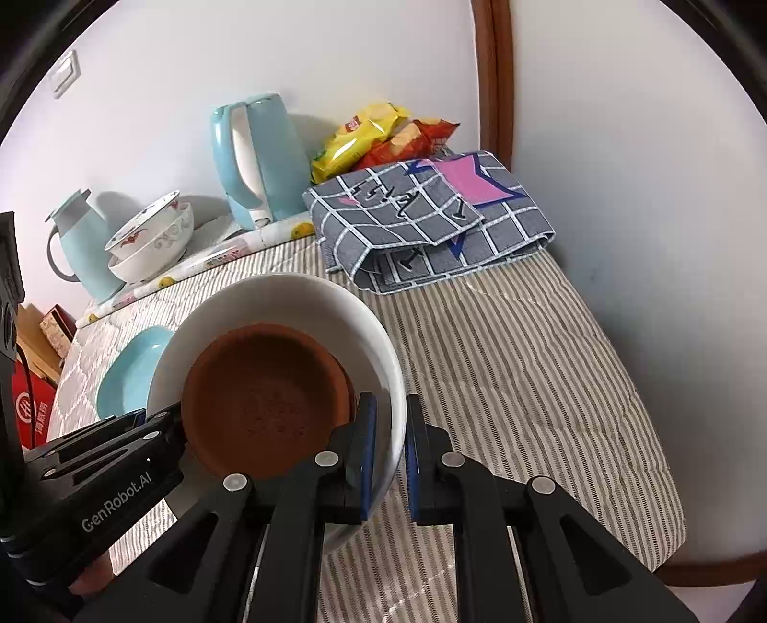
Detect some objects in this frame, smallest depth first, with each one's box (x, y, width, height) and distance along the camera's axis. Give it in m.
brown clay bowl: [182, 323, 172, 156], 0.117 m
gray plaid cloth: [303, 151, 251, 143], 0.305 m
light blue pitcher: [211, 93, 99, 137], 0.334 m
red snack bag: [352, 119, 107, 51], 0.335 m
yellow snack bag: [311, 103, 99, 81], 0.369 m

